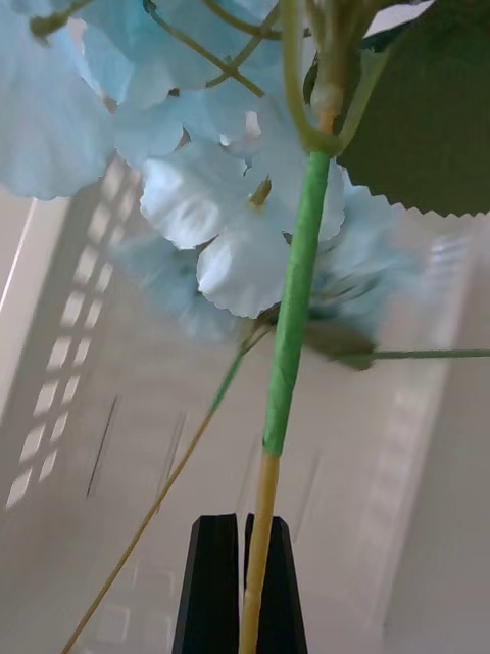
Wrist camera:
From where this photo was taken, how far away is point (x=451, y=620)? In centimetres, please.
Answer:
33
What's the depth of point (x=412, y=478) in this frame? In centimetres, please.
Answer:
29
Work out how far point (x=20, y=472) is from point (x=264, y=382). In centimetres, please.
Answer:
17
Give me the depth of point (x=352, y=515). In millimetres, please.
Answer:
310
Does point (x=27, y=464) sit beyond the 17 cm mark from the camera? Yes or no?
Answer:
Yes
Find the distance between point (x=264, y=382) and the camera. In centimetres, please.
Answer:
30
